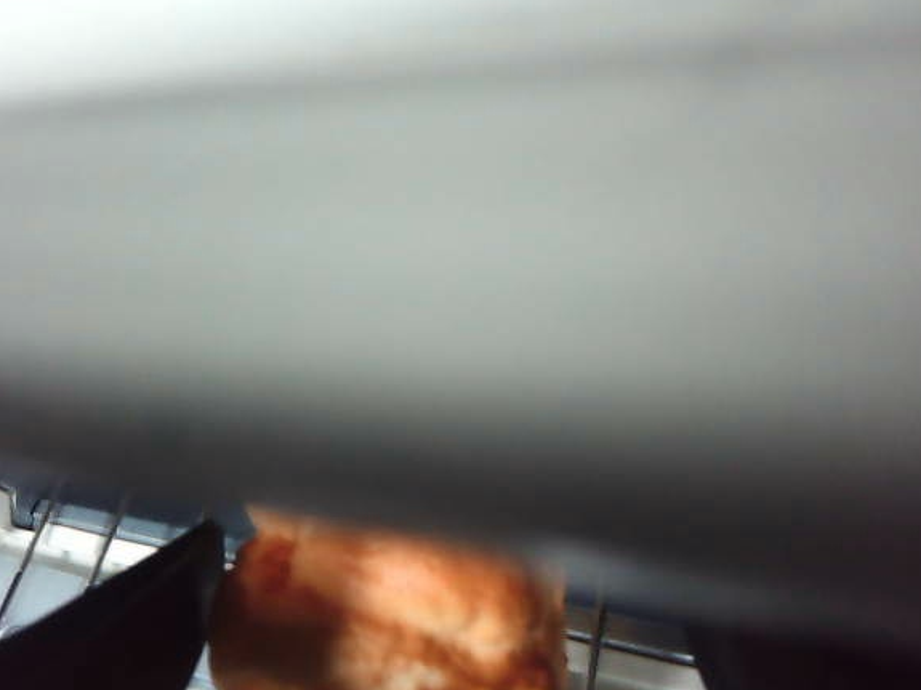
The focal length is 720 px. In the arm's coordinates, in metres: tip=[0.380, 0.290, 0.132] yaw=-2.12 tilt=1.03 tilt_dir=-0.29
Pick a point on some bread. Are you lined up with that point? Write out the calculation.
Bread: at (401, 644)
Spot straight below the gripper: (468, 558)
Error right in the picture ≈ 0.002 m
Error up in the picture ≈ -0.022 m
Picture right, in the arm's axes = (cos(yaw), sin(yaw)) = (cos(-2.12), sin(-2.12)) = (-0.522, -0.853)
Picture up, in the arm's axes = (-sin(yaw), cos(yaw)) = (0.853, -0.522)
Move = error right · picture right + error up · picture up = 0.002 · (-0.522, -0.853) + (-0.022) · (0.853, -0.522) = (-0.020, 0.010) m
New position = tip + move = (0.380, 0.290) + (-0.020, 0.010) = (0.360, 0.300) m
Distance to move = √((-0.020)² + 0.010²) = 0.022 m
Lined up (within 0.02 m)? 0.022 ≥ 0.02, so no
